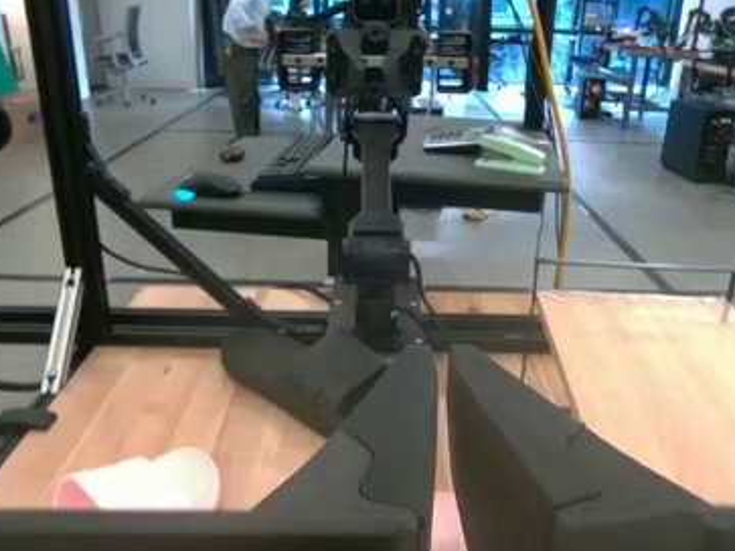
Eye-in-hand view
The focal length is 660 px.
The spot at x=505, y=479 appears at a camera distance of 73 mm.
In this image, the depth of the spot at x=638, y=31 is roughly 5189 mm.
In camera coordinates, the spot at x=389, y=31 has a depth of 595 mm.
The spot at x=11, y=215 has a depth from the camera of 3715 mm.
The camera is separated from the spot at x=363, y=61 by 592 mm.
